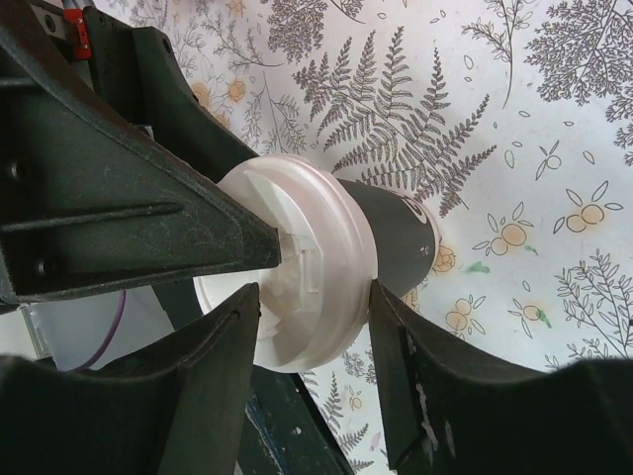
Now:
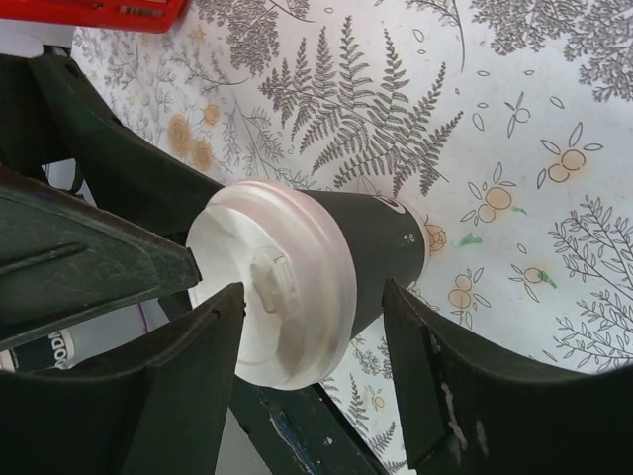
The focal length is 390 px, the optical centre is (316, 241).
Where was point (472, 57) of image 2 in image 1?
[516, 96]
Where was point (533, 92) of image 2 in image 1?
[568, 143]
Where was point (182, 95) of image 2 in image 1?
[208, 64]
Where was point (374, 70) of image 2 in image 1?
[416, 86]
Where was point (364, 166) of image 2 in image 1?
[387, 177]
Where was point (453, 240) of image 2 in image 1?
[461, 265]
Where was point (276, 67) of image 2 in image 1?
[315, 59]
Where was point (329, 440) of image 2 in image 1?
[298, 430]
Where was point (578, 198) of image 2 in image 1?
[589, 250]
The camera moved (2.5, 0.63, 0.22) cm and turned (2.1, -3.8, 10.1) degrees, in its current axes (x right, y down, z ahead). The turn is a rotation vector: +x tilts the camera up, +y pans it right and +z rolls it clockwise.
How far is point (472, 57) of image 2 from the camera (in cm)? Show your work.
In image 1: (516, 96)
Lens distortion: small
Corrected for the turn = (516, 96) rotated by (-2.1, 3.8, -10.1) degrees = (518, 72)
Disparity in x = 518 - 472 = 46 px
Pixels from centre = 518 - 316 = 202 px
Depth = (focal length * move right - pixels from centre * move ahead) / disparity = (390 * 2.5 - 202 * 0.22) / 46 = (975 - 44.44) / 46 = 930.56 / 46 = 20.2 cm
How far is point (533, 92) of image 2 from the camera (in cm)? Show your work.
In image 1: (568, 143)
Lens distortion: small
Corrected for the turn = (568, 143) rotated by (-2.1, 3.8, -10.1) degrees = (582, 108)
Disparity in x = 582 - 533 = 49 px
Pixels from centre = 582 - 316 = 266 px
Depth = (focal length * move right - pixels from centre * move ahead) / disparity = (390 * 2.5 - 266 * 0.22) / 49 = (975 - 58.52) / 49 = 916.48 / 49 = 18.7 cm
